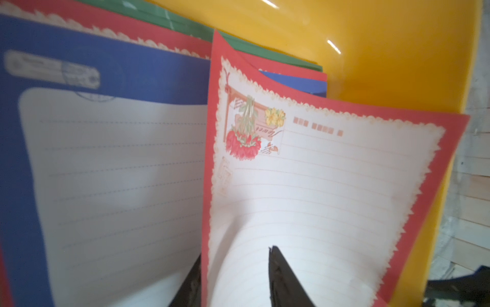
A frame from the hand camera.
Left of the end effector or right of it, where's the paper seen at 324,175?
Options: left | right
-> right
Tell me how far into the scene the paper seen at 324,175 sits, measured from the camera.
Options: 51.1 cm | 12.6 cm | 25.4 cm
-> 12.6 cm
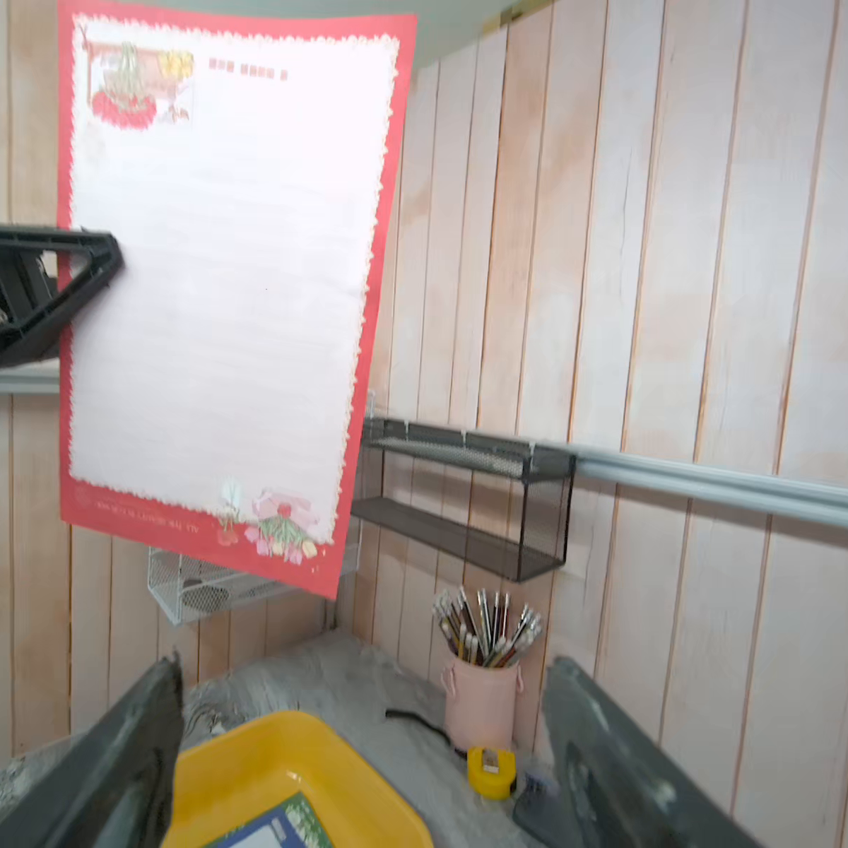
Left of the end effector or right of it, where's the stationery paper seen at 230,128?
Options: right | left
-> left
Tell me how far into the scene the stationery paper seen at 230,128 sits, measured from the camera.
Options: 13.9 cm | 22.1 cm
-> 22.1 cm
